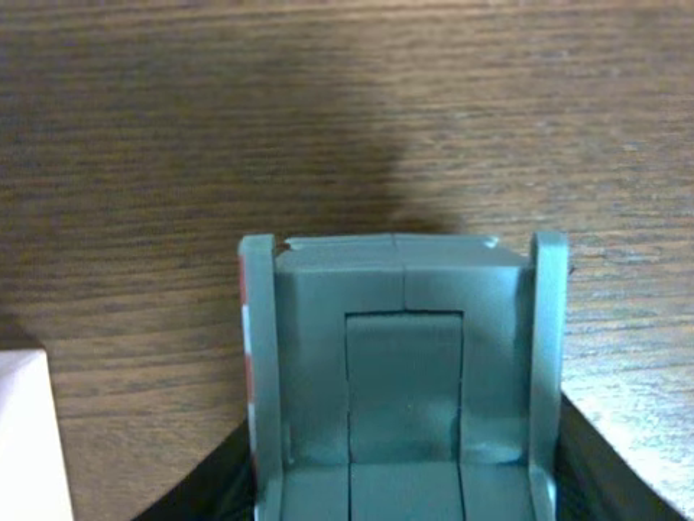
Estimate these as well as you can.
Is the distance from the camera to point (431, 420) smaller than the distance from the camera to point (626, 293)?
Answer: yes
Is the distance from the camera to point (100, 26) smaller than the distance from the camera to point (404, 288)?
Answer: no
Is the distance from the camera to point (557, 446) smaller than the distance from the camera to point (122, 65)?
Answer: yes
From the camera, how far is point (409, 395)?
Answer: 7.7 cm
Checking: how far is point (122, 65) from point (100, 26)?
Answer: 1.1 cm
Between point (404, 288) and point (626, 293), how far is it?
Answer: 9.2 cm
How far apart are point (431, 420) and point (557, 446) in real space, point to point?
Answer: 2.1 cm
